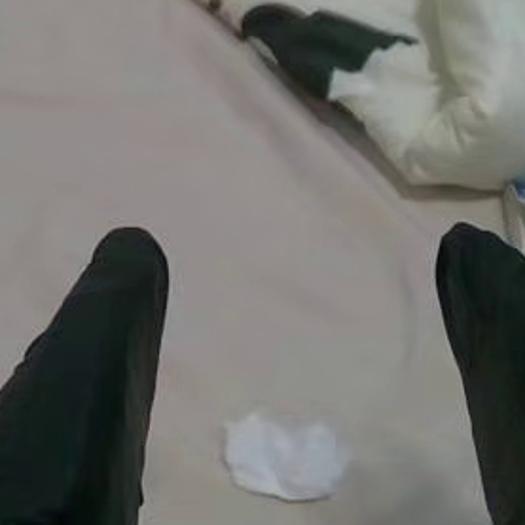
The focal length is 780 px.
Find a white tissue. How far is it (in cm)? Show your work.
Position in the image: (283, 453)
Edges: (224, 448), (348, 467)
Size in the image = √((348 - 224)² + (467 - 448)²) = 125 px
Real size ≈ 7.4 cm
Distance from the camera = focal length × real size / size in the image = 780 × 7.4 / 125 = 46.2 cm
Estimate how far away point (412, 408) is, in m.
0.49
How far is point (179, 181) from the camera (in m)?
0.61
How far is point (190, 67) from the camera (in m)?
0.71
